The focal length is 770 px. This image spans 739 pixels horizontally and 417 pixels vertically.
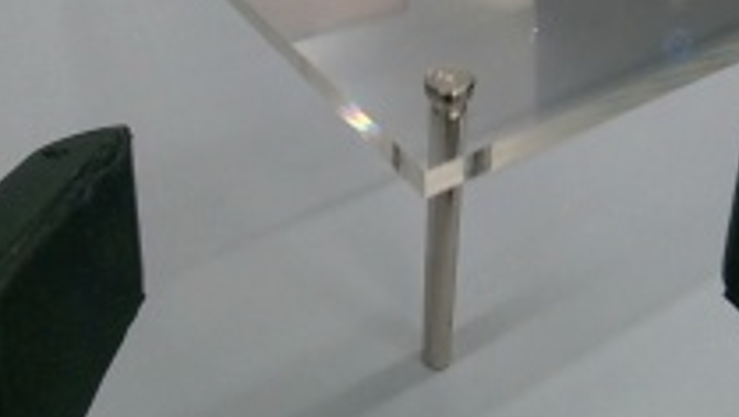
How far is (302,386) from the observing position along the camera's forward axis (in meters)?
0.161

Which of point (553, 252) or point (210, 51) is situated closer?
point (553, 252)

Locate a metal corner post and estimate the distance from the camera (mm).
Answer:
(443, 231), 140 mm

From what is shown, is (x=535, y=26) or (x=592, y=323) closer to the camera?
(x=535, y=26)

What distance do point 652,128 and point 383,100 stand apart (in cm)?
11.2

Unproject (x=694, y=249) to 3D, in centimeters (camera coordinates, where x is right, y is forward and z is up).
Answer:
(7.8, 18.9, -0.9)

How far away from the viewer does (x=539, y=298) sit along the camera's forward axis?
17.8cm

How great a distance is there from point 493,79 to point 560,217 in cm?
6.8

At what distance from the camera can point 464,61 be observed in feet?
0.448

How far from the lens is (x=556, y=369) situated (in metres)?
0.168

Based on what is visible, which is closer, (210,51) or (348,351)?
(348,351)

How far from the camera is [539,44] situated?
139 mm

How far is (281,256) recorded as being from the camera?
178mm

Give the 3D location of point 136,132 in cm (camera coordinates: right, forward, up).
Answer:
(-6.0, 19.5, 2.0)

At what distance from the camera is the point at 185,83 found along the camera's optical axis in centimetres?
20.6

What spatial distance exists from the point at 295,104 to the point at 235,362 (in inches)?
2.90

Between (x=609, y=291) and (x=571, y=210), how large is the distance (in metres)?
0.023

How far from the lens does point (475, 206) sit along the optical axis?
0.191 m
